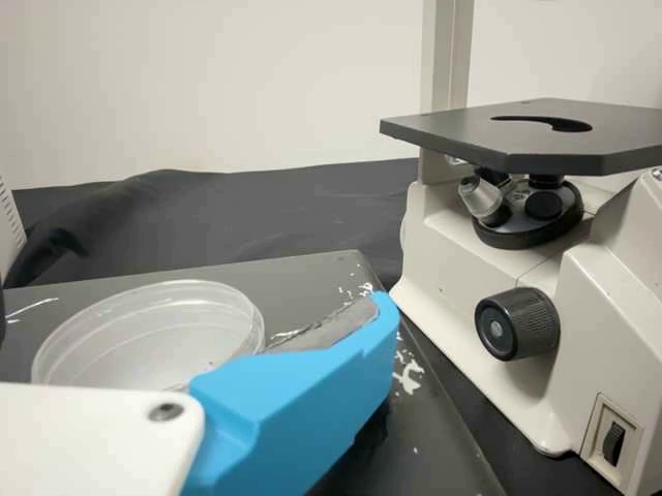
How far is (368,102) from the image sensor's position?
104.4cm

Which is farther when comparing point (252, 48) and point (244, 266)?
point (252, 48)

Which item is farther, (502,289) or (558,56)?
(558,56)

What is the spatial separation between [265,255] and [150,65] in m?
0.645

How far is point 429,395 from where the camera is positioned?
6.00 inches

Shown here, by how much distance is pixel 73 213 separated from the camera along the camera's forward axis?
706 mm

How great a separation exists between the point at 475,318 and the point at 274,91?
870 millimetres

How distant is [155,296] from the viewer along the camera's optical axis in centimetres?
21.6

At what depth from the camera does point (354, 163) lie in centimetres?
106.5

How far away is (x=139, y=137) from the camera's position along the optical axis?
107.0 centimetres

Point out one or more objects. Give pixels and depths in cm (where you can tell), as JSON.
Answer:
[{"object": "clear round petri dish", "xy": [146, 331]}, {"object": "black slab", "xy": [311, 273], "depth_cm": 25.3}, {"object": "microscope", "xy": [538, 300], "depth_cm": 26.6}]

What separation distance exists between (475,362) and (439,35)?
0.902 feet

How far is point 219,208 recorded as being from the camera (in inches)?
32.58

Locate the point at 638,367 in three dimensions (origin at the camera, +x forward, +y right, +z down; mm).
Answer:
(221, 149, 59)

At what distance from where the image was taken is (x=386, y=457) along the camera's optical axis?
0.431 feet

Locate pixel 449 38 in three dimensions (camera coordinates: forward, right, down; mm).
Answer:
(397, 103, -183)

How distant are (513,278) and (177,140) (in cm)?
96.3

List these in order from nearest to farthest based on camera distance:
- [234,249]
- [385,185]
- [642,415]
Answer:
[642,415], [234,249], [385,185]
